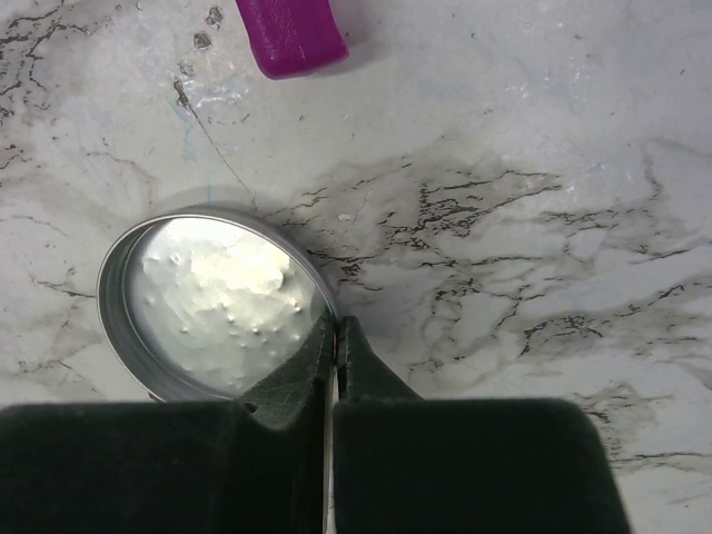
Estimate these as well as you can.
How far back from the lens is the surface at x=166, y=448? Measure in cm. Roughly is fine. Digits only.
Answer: 3
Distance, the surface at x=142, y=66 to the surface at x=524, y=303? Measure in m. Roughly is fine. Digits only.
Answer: 0.14
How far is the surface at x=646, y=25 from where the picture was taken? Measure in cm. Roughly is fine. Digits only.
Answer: 10
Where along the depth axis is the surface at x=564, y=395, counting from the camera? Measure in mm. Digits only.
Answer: 153
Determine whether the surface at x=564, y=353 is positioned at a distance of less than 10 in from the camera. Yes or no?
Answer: yes
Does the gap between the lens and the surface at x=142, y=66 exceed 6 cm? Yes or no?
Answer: yes
